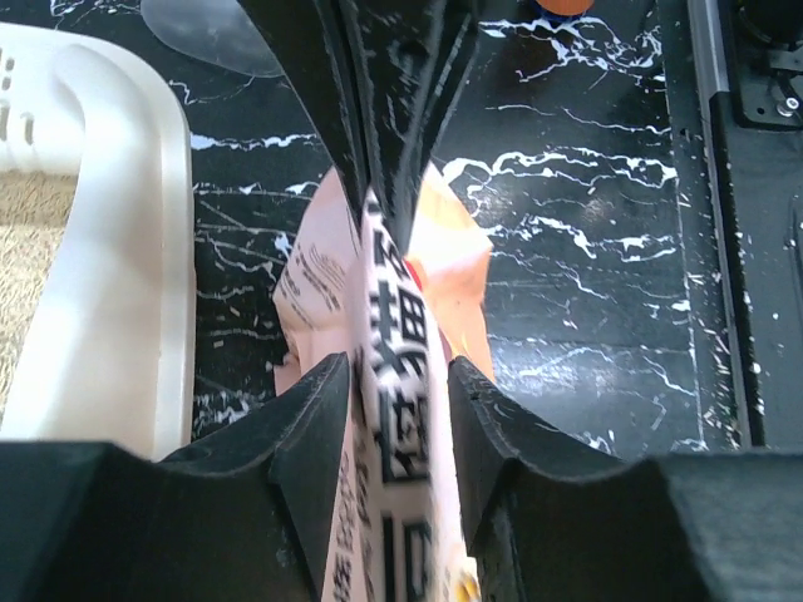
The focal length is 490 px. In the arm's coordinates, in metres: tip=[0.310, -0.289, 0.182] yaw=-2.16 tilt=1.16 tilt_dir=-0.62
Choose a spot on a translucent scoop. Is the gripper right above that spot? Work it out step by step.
Translucent scoop: at (213, 31)
Going straight down, the gripper lands at: (396, 368)
Offset right in the image: about -0.130 m
Offset up in the image: about 0.269 m
Image right, in the arm's axes = (cos(yaw), sin(yaw)) = (cos(-2.16), sin(-2.16)) = (-0.556, -0.831)
Image up, in the arm's axes = (-sin(yaw), cos(yaw)) = (0.831, -0.556)
Move = offset right * image right + offset up * image up = -0.130 * (-0.556, -0.831) + 0.269 * (0.831, -0.556) = (0.296, -0.042) m
Target = tip + move = (0.310, -0.289) + (0.296, -0.042) = (0.606, -0.331) m
Length of the move = sqrt(0.296^2 + (-0.042)^2) = 0.299 m
Lined up (within 0.02 m)? 0.299 >= 0.02, so no
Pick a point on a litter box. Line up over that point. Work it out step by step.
Litter box: at (107, 356)
Going straight down, the gripper lands at: (396, 368)
Offset right in the image: about -0.111 m
Offset up in the image: about 0.009 m
Image right, in the arm's axes = (cos(yaw), sin(yaw)) = (cos(-2.16), sin(-2.16)) = (-0.556, -0.831)
Image up, in the arm's axes = (-sin(yaw), cos(yaw)) = (0.831, -0.556)
Move = offset right * image right + offset up * image up = -0.111 * (-0.556, -0.831) + 0.009 * (0.831, -0.556) = (0.069, 0.087) m
Target = tip + move = (0.310, -0.289) + (0.069, 0.087) = (0.379, -0.202) m
Length of the move = sqrt(0.069^2 + 0.087^2) = 0.111 m
Lined up before the move (within 0.02 m)? 0.111 >= 0.02, so no
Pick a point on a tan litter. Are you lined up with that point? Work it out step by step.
Tan litter: at (34, 200)
Going straight down, the gripper lands at: (396, 368)
Offset right in the image: about -0.226 m
Offset up in the image: about 0.126 m
Image right, in the arm's axes = (cos(yaw), sin(yaw)) = (cos(-2.16), sin(-2.16)) = (-0.556, -0.831)
Image up, in the arm's axes = (-sin(yaw), cos(yaw)) = (0.831, -0.556)
Move = offset right * image right + offset up * image up = -0.226 * (-0.556, -0.831) + 0.126 * (0.831, -0.556) = (0.230, 0.118) m
Target = tip + move = (0.310, -0.289) + (0.230, 0.118) = (0.540, -0.171) m
Length of the move = sqrt(0.230^2 + 0.118^2) = 0.259 m
Lined up (within 0.02 m)? 0.259 >= 0.02, so no
